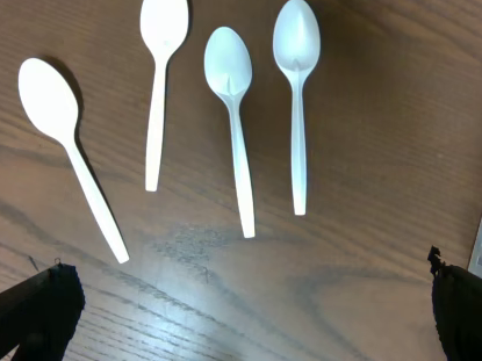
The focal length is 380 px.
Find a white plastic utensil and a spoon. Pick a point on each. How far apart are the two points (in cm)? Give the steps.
White plastic utensil: pixel (165, 17), depth: about 29.7 cm
Spoon: pixel (47, 95), depth: about 28.5 cm
Gap in the image plane: about 10.8 cm
Depth gap = 29.7 - 28.5 = 1.2 cm
Total distance = sqrt(gap in the image plane^2 + depth gap^2) = sqrt(10.8^2 + 1.2^2) = 10.9 cm
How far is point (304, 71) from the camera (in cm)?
29.8
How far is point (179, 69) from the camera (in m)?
0.300
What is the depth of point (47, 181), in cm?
28.8
